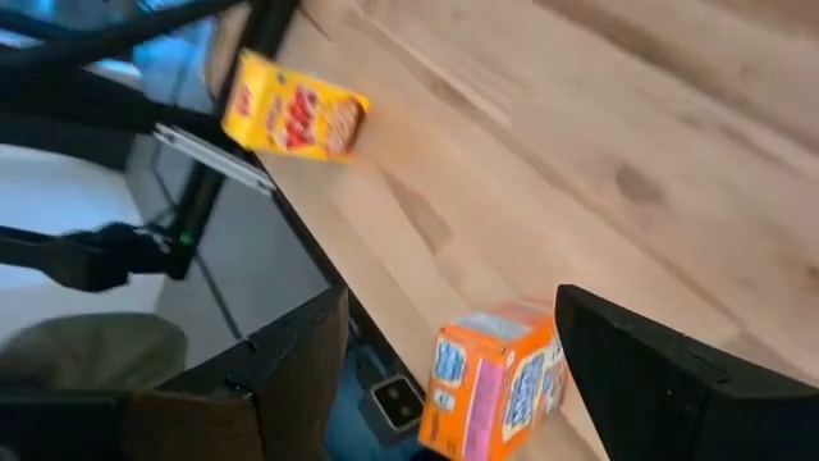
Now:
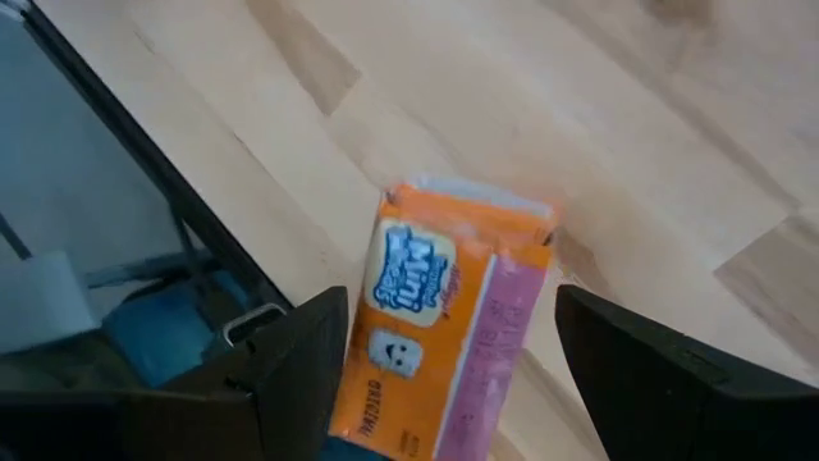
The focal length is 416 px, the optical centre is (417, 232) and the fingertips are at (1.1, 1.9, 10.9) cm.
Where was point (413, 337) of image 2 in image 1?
[453, 391]
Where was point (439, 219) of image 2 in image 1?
[461, 339]
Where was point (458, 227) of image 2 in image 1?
[469, 342]
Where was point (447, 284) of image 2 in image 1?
[463, 370]
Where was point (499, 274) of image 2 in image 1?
[483, 367]
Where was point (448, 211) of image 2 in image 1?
[466, 335]
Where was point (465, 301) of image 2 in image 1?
[470, 378]
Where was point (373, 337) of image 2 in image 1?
[436, 389]
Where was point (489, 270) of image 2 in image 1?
[479, 365]
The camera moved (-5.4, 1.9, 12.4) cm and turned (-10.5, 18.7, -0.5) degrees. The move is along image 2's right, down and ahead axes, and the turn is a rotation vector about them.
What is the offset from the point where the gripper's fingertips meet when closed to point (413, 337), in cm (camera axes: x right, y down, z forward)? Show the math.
Same point in image 1: (453, 391)
Lens distortion: small
Corrected for the turn = (453, 391) rotated by (10.5, -18.7, 0.5) degrees = (315, 310)
Shift in x = 315 - 413 = -98 px
Pixels from centre = 315 - 417 = -102 px
Depth = (focal length * move right - pixels from centre * move ahead) / shift = (416 * (-5.4) - (-102) * 12.4) / (-98) = (-2246.4 - (-1264.8)) / (-98) = -981.6 / (-98) = 10.0 cm
Right of the camera = (x - centre x) * depth / focal length = (413 - 417) * 10.0 / 416 = -0.1 cm
Down from the camera = (y - centre y) * depth / focal length = (337 - 232) * 10.0 / 416 = 2.5 cm
Offset = (right, down, depth) - fingertips = (-0.1, 2.5, 10.0) - (1.1, 1.9, 10.9) = (-1.2, 0.6, -0.9) cm
Between the fingers? yes
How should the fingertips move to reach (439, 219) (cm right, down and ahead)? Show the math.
Same point in image 1: (461, 339)
Lens distortion: small
Corrected for the turn = (461, 339) rotated by (10.5, -18.7, 0.5) degrees = (323, 261)
Shift in x = 323 - 439 = -116 px
Pixels from centre = 323 - 417 = -94 px
Depth = (focal length * move right - pixels from centre * move ahead) / shift = (416 * (-5.4) - (-94) * 12.4) / (-116) = (-2246.4 - (-1165.6)) / (-116) = -1080.8 / (-116) = 9.3 cm
Right of the camera = (x - centre x) * depth / focal length = (439 - 417) * 9.3 / 416 = 0.5 cm
Down from the camera = (y - centre y) * depth / focal length = (219 - 232) * 9.3 / 416 = -0.3 cm
Offset = (right, down, depth) - fingertips = (0.5, -0.3, 9.3) - (1.1, 1.9, 10.9) = (-0.6, -2.2, -1.6) cm
Between the fingers? no
